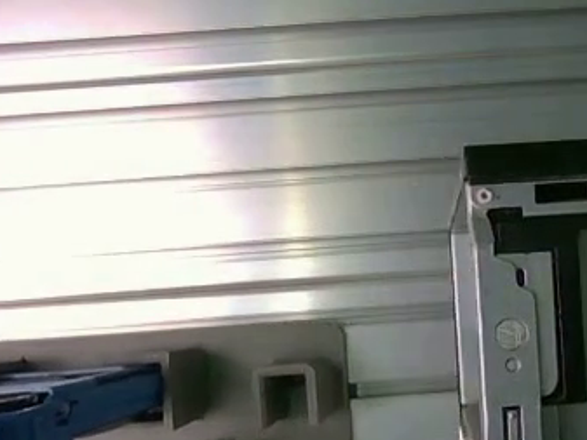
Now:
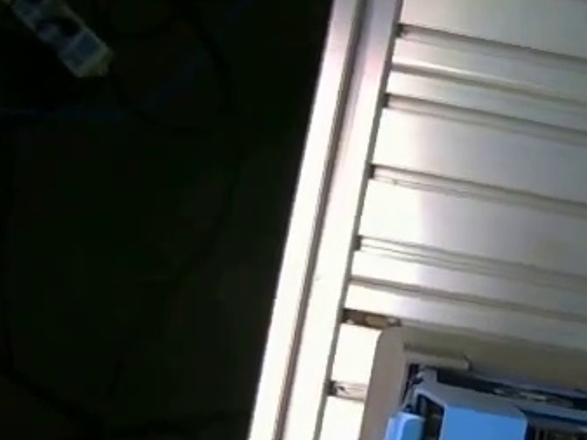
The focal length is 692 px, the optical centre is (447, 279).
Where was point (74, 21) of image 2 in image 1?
out of view
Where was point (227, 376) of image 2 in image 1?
hidden
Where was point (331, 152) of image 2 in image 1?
out of view
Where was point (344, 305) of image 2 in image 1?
out of view
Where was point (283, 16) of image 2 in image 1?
hidden
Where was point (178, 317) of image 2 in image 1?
hidden
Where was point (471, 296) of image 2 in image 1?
[24, 298]
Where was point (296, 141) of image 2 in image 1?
hidden
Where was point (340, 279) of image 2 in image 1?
out of view
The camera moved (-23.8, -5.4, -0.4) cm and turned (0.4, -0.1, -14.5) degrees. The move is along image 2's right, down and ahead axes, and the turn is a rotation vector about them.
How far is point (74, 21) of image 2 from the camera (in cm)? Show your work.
Match in image 1: out of view, so can't triangulate
Depth ~ 117.9 cm
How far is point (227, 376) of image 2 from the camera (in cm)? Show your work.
Match in image 1: hidden, so can't triangulate
Depth ~ 118.5 cm
